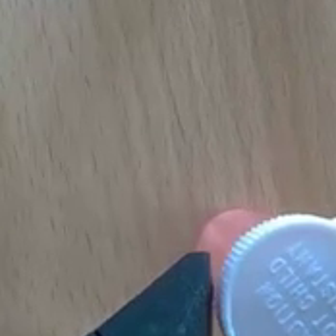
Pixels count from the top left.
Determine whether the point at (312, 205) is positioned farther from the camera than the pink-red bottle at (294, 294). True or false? true
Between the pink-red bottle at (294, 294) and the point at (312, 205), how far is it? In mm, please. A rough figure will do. 73 mm
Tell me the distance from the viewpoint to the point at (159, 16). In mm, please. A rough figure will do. 160 mm
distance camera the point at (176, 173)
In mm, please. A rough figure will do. 159 mm
